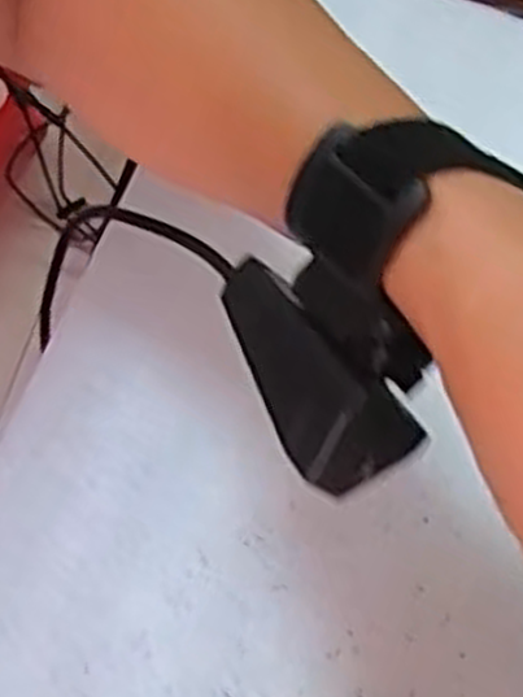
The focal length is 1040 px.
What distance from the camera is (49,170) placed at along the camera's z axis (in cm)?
130.5

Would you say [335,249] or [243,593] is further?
[243,593]

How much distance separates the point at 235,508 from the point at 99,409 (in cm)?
5.7

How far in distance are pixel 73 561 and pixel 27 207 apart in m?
1.042

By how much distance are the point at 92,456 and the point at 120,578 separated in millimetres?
42

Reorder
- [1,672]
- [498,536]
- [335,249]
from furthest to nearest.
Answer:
1. [498,536]
2. [1,672]
3. [335,249]

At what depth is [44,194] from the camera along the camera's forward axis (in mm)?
1313

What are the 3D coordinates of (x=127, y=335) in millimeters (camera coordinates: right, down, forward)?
(-47, -5, 370)

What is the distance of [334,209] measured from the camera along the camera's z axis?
0.831 ft

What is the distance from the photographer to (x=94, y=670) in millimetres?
315

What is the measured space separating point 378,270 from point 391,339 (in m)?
0.022

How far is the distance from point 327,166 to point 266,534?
0.137m

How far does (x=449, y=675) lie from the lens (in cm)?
32.8

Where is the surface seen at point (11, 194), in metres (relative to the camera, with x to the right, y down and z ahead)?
(-0.315, -0.196, 1.311)

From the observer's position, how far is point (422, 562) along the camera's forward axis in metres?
0.345

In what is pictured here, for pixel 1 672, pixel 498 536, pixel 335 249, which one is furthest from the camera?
pixel 498 536

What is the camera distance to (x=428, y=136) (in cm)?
25.4

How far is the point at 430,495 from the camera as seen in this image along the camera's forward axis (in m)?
0.356

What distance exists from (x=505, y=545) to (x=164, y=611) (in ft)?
0.372

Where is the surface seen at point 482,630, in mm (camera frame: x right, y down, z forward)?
(70, 88, 336)

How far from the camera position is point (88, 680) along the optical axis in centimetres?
31.3

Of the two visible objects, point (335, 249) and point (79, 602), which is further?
point (79, 602)
